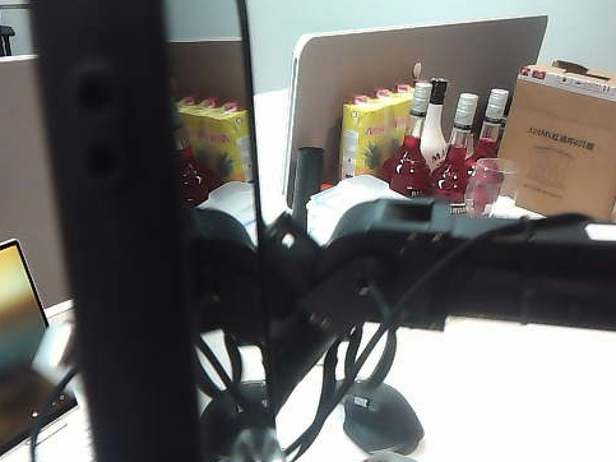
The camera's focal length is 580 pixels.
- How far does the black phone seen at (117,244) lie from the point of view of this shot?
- 6.8 cm
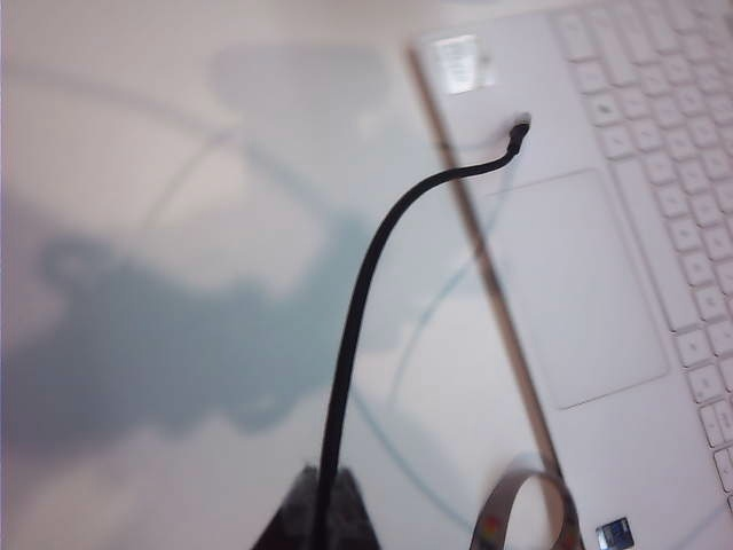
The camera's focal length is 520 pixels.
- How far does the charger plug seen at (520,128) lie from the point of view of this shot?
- 27.4 cm
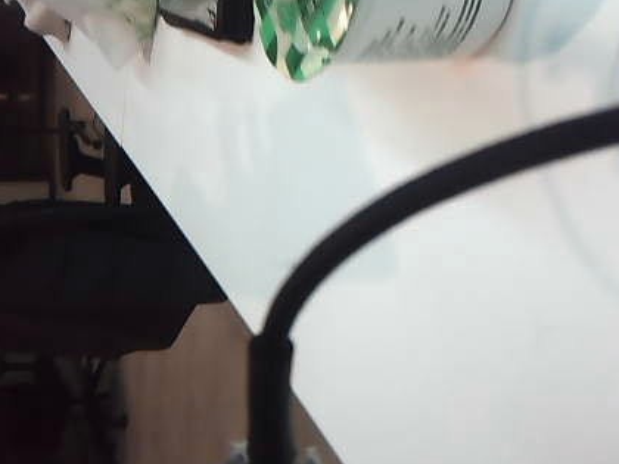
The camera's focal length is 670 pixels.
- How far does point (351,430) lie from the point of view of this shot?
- 43.8 cm
